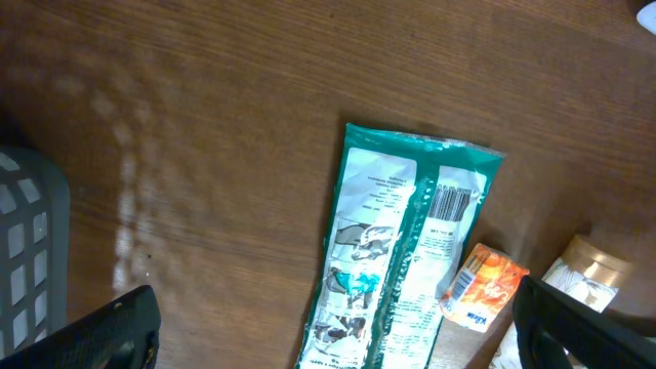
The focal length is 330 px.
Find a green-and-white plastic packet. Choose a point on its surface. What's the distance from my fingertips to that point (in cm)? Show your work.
Where the fingertips would meet: at (326, 304), depth ≈ 9.5 cm
Green-and-white plastic packet: at (415, 179), depth ≈ 28.2 cm
Ahead = object depth − fingertip depth = 28.2 − 9.5 = 18.7 cm
Right of the fingertips ≈ 7.3 cm
Down from the fingertips ≈ -3.9 cm
Distance = √(ahead² + right² + down²) = √(18.7² + 7.3² + (-3.9)²) = 20.4 cm
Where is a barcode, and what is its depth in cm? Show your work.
Location: (452, 198)
Edges: (446, 220), (454, 187)
Apparent size = √((454 − 446)² + (220 − 187)²) = 34 px
Actual size ≈ 3.0 cm
Depth = focal length × actual size ÷ apparent size = 330 × 3.0 ÷ 34 = 29.1 cm
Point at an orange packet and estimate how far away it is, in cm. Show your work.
Location: (484, 286)
Edges: (459, 323), (504, 255)
Apparent size = √((504 − 459)² + (323 − 255)²) = 82 px
Actual size ≈ 7.7 cm
Depth = focal length × actual size ÷ apparent size = 330 × 7.7 ÷ 82 = 31.0 cm
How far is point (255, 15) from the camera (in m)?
0.26
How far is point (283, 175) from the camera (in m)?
0.29
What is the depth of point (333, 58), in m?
0.27
